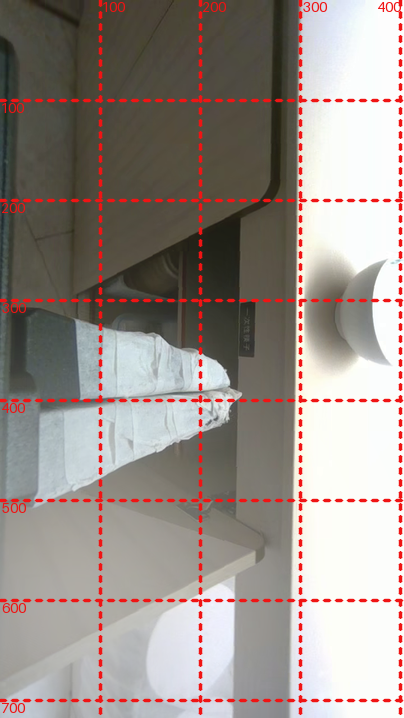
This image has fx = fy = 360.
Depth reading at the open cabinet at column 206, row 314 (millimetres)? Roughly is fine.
776 millimetres
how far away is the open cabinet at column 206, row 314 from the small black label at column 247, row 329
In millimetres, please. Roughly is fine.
368 millimetres
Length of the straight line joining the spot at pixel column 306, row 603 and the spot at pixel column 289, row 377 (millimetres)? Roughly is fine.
231 millimetres
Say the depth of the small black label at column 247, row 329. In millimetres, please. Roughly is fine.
416 millimetres
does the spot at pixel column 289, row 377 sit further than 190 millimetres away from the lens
yep
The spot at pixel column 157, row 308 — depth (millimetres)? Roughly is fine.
1108 millimetres
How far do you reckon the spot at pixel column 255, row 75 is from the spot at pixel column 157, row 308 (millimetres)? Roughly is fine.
762 millimetres
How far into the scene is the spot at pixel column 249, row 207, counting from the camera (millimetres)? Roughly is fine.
397 millimetres
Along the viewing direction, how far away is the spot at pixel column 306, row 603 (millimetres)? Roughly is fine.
362 millimetres
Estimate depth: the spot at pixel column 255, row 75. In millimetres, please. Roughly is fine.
385 millimetres
